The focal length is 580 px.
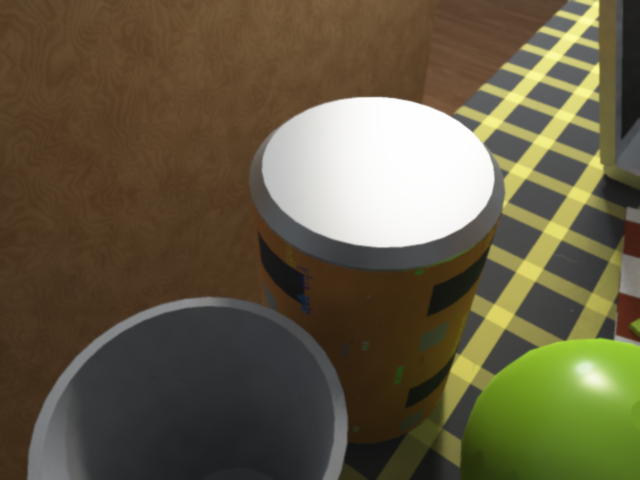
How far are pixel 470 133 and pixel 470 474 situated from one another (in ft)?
0.332

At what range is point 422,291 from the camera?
15.3 centimetres

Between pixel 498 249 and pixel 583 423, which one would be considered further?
pixel 498 249

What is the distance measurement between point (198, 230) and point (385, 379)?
0.346 metres

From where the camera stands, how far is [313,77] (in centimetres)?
54.1

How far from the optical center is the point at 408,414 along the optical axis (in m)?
0.208

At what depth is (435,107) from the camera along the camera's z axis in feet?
4.673

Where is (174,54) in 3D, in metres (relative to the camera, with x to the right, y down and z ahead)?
(-0.098, -0.125, 0.390)

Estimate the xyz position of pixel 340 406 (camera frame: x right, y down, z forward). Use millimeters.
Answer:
(5, 40, 138)

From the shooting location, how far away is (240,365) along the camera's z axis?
17.3 centimetres

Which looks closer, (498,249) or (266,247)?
(266,247)

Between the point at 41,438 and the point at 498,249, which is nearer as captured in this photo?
the point at 41,438

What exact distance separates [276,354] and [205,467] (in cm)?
7.2

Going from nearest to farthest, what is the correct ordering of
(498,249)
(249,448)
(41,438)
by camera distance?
(41,438) → (249,448) → (498,249)

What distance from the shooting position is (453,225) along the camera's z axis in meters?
0.149

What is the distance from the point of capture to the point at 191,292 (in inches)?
21.10

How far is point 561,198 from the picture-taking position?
0.318 m

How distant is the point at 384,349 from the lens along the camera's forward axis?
0.560 ft

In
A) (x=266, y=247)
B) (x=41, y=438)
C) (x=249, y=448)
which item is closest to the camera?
(x=41, y=438)

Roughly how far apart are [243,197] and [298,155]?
0.373m

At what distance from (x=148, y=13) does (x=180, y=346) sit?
26.5 centimetres

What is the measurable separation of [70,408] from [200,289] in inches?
15.97

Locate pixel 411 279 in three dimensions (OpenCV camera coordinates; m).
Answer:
(0.023, 0.010, 0.148)
